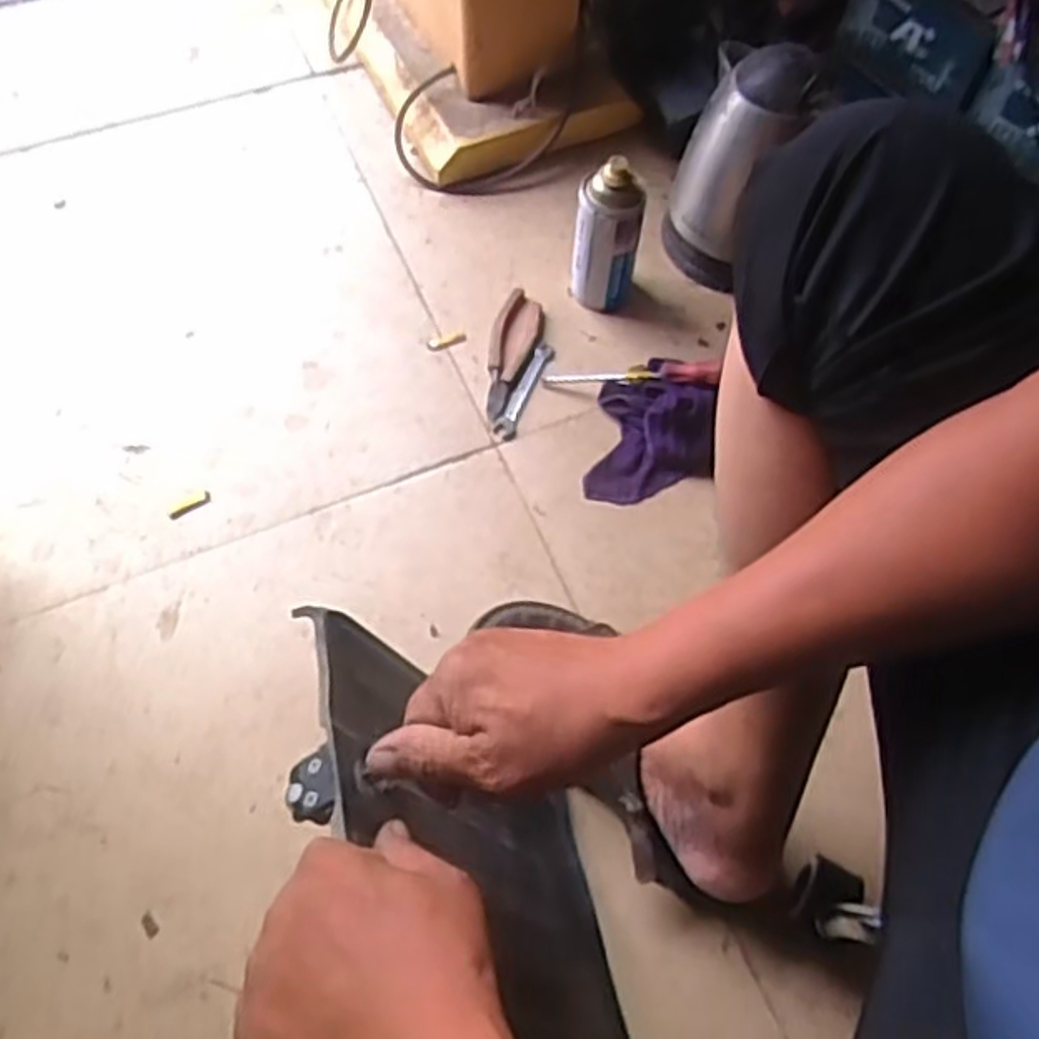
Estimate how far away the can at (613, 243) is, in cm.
94.8
